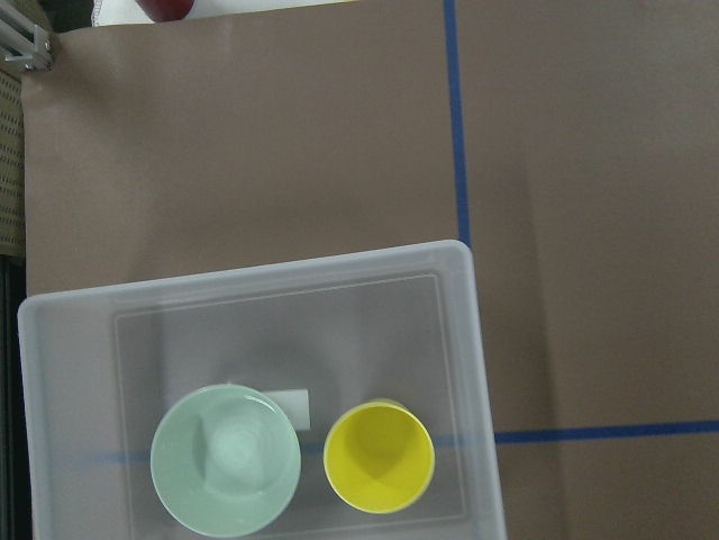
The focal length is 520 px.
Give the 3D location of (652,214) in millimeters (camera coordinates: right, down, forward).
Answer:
(249, -50, 445)

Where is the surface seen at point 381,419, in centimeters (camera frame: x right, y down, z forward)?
(1.8, 12.4, 44.6)

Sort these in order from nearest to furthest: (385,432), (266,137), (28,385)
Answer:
(28,385) → (385,432) → (266,137)

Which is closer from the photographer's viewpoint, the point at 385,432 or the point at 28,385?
the point at 28,385

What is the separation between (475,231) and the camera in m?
0.455

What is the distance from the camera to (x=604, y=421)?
1.430 feet

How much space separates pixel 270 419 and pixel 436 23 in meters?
0.382

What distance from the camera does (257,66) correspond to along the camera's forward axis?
1.576ft

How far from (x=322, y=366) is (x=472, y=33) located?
12.79 inches

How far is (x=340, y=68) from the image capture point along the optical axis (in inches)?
18.69

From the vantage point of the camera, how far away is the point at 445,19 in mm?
471

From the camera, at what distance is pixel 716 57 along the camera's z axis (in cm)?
45.1

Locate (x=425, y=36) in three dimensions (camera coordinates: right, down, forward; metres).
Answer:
(0.059, -0.213, 0.471)

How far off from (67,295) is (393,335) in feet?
0.833

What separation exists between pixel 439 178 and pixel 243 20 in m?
0.235

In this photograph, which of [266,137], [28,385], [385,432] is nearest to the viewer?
[28,385]

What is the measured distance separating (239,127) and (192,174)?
0.200ft

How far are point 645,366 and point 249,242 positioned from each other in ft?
1.165

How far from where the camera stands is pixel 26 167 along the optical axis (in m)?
0.490

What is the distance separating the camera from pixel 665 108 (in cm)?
45.1

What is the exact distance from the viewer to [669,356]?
1.430 ft

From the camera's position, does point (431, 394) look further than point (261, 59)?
No

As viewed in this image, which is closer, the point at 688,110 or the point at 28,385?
the point at 28,385
